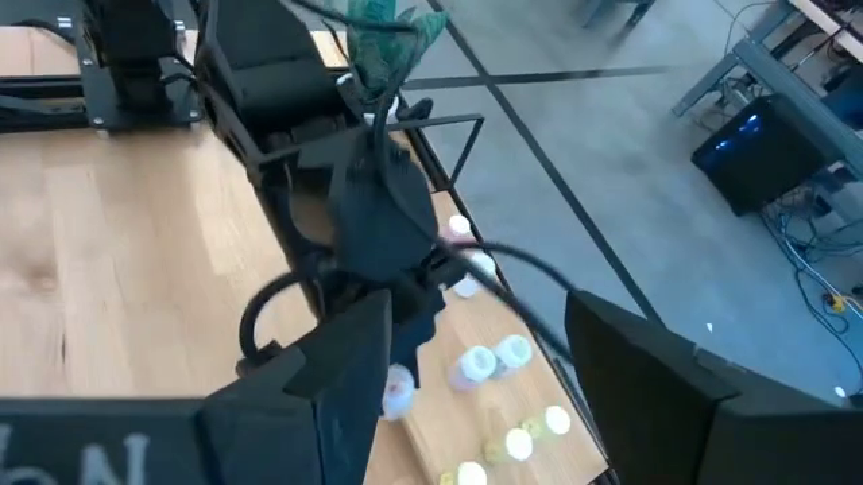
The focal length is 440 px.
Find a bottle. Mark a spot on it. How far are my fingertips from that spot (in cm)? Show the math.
Where the fingertips would meet: at (471, 312), depth ≈ 10.9 cm
Bottle: at (472, 369), depth ≈ 44.5 cm
Forward = object depth - fingertip depth = 44.5 - 10.9 = 33.6 cm
Right of the fingertips ≈ 3.4 cm
Down from the fingertips ≈ 11.6 cm
Distance = √(forward² + right² + down²) = √(33.6² + 3.4² + 11.6²) = 35.7 cm
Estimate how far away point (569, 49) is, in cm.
306.3
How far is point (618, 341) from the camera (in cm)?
8.0
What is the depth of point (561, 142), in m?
2.426
